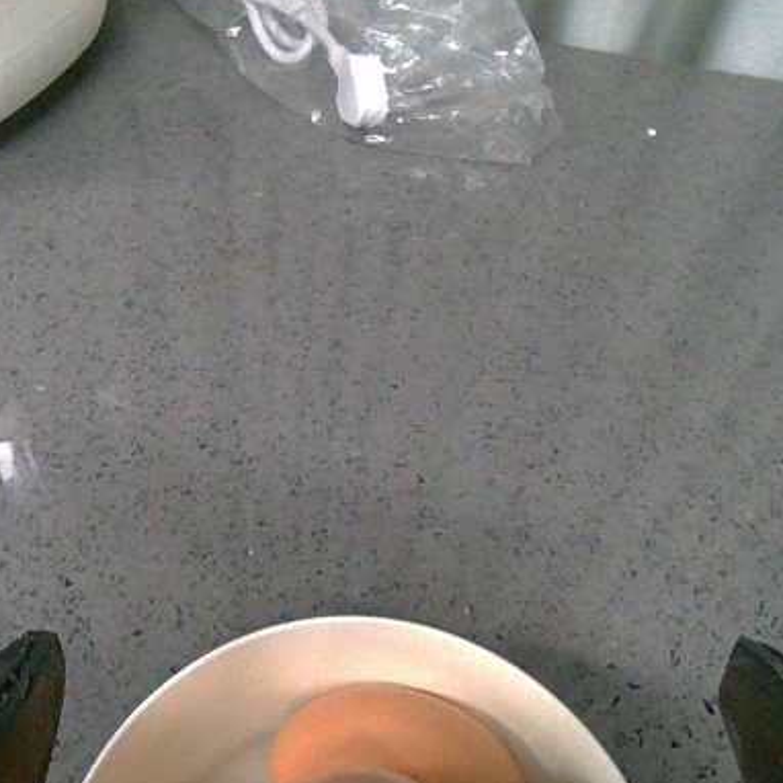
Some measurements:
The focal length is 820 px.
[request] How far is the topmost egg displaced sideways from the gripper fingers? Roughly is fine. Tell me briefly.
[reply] 8 mm right, more or less.
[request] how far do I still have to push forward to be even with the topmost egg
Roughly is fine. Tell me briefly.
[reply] Looks like 47 mm.
